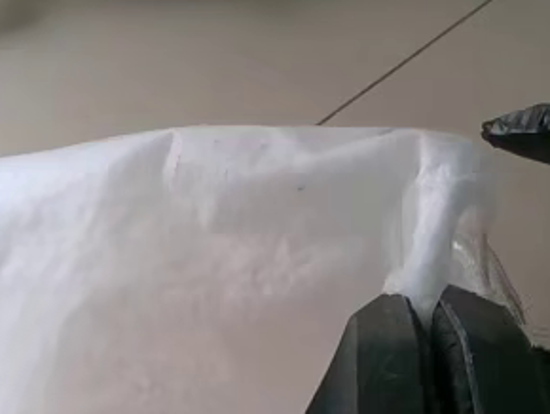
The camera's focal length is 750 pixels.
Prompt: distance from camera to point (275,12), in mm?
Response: 328 millimeters.

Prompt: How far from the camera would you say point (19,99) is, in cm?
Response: 27.7 centimeters.

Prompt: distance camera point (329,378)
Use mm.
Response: 73 millimeters.

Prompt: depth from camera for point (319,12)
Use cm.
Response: 33.1 centimeters.

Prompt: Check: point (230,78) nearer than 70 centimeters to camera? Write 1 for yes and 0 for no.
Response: 1

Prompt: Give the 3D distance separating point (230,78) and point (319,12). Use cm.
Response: 6.0 centimeters.

